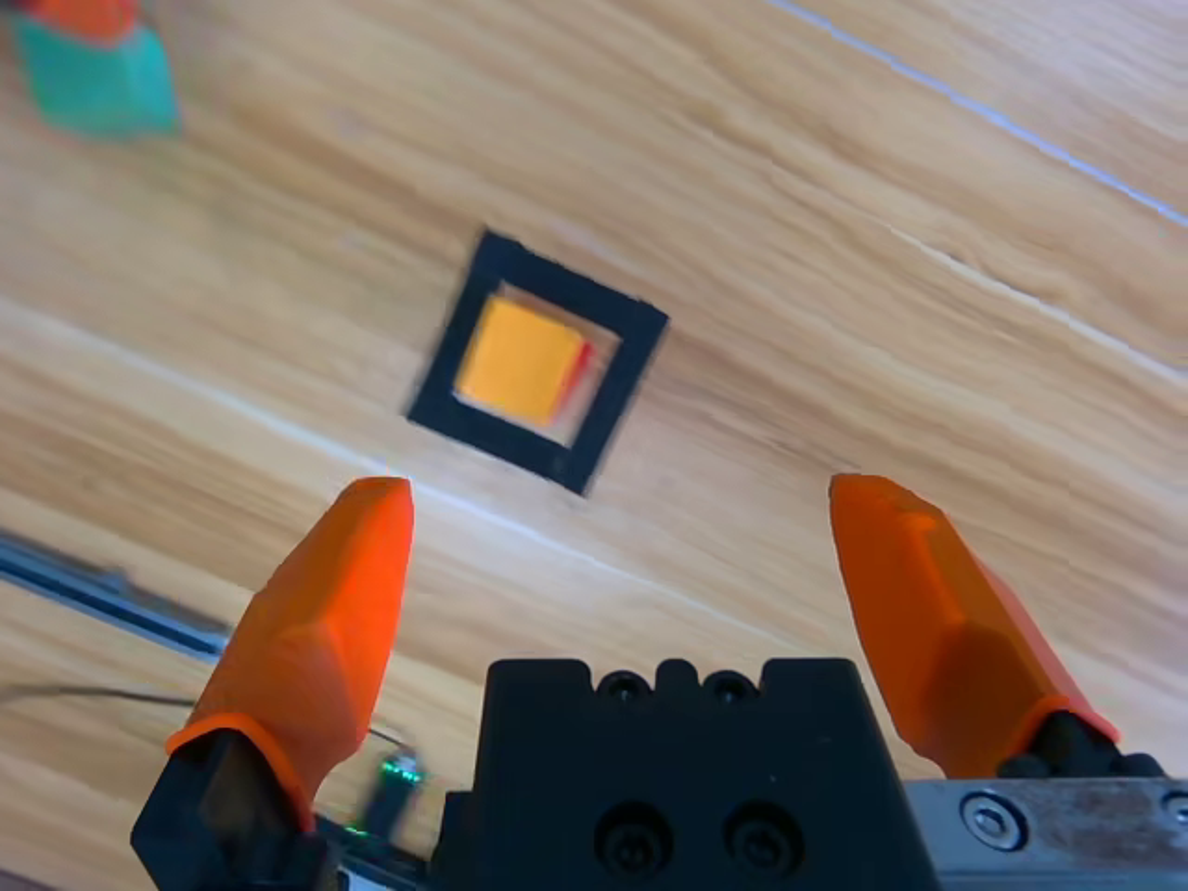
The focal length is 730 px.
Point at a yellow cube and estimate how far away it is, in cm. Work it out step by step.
Location: (522, 362)
Edge pixels: (471, 342), (568, 385)
Apparent span = √((568 - 471)² + (385 - 342)²) = 106 px
Real span ≈ 5.1 cm
Distance = focal length · real span / apparent span = 730 · 5.1 / 106 = 35.1 cm
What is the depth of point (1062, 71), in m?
0.346
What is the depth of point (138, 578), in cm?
36.8
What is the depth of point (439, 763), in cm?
39.7
